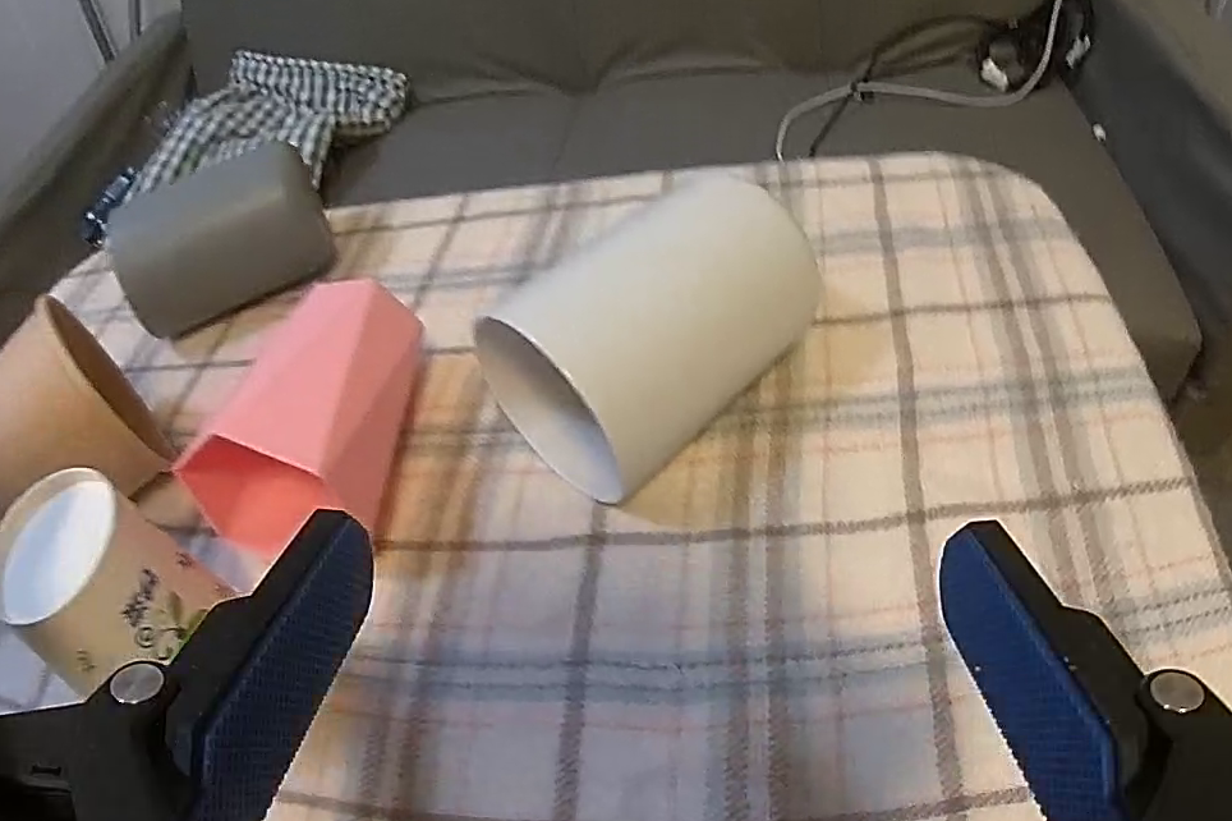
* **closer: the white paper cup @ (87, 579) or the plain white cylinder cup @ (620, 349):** the white paper cup
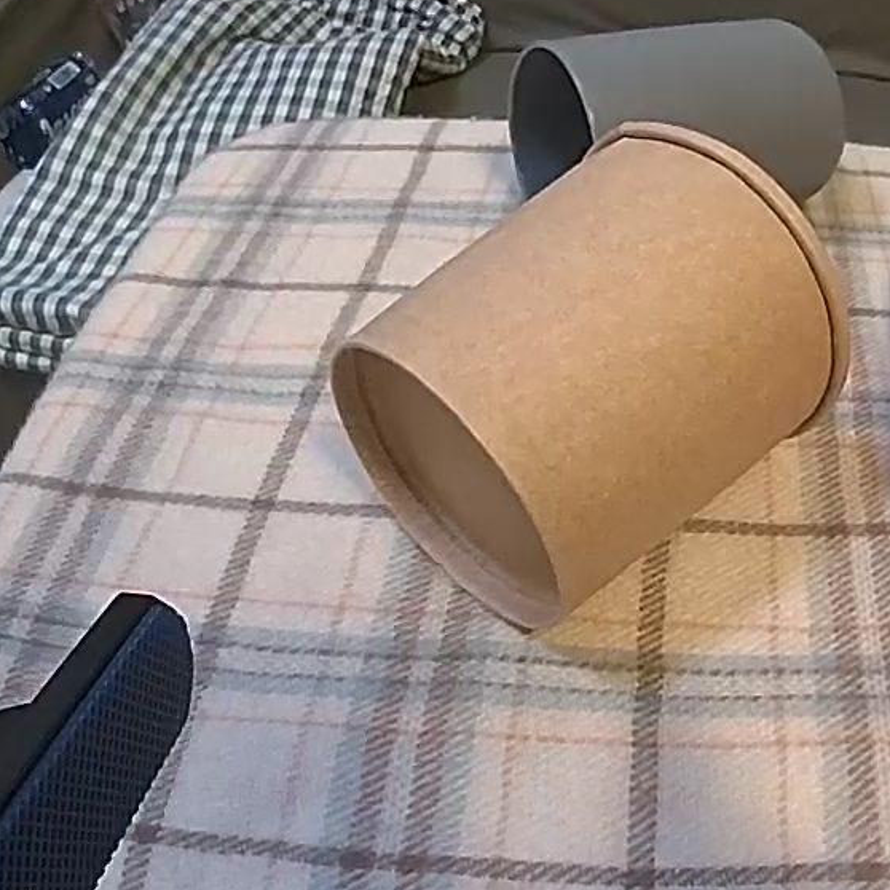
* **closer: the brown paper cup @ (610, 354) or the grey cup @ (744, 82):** the brown paper cup
